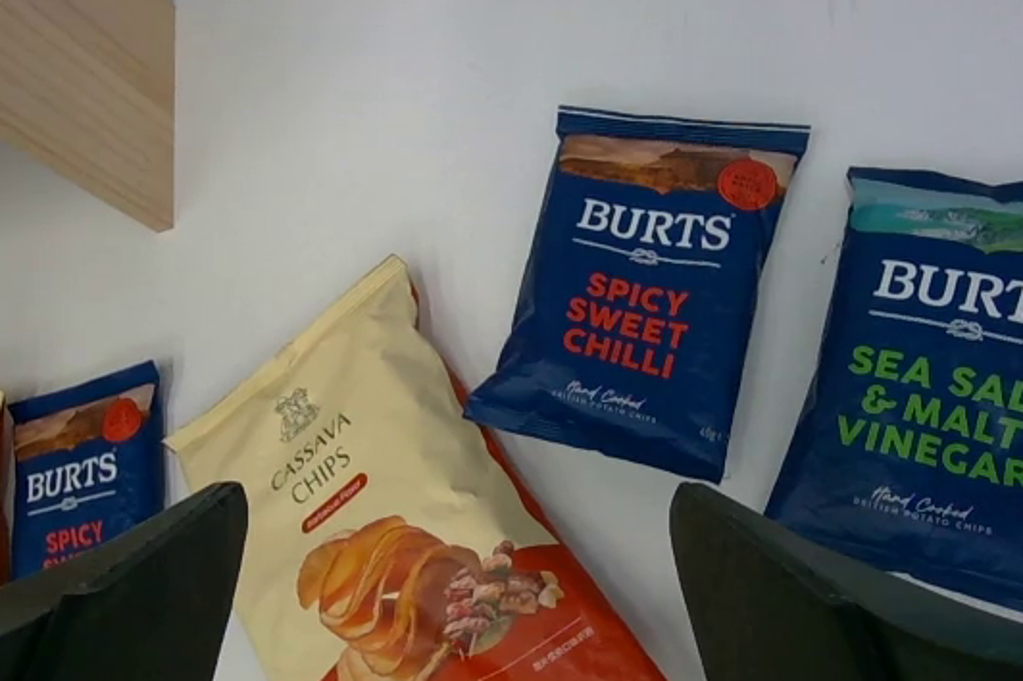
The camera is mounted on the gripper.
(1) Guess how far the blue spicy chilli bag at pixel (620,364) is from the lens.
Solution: 37.9 cm
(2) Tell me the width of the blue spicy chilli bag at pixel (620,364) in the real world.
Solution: 11.9 cm
